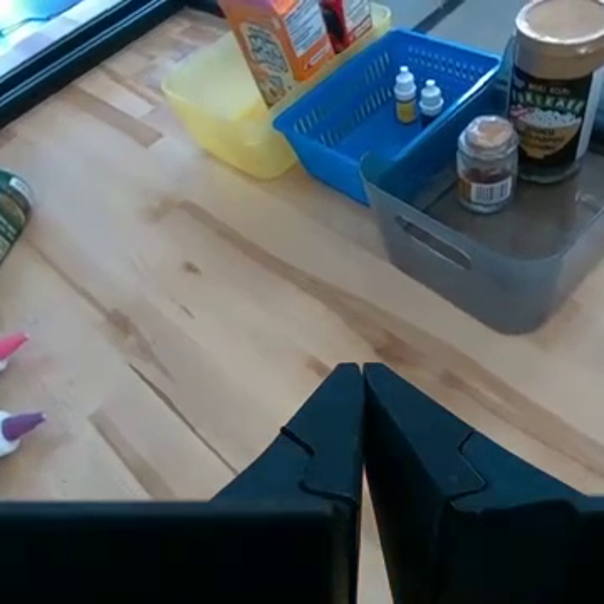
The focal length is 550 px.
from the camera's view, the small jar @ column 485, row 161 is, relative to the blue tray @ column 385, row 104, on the right.
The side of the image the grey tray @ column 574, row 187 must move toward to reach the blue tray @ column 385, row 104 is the left.
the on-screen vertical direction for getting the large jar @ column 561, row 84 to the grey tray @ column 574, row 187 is down
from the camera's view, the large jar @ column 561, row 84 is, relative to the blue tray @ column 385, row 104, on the right.
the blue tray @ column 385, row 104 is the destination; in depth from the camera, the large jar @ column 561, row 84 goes farther
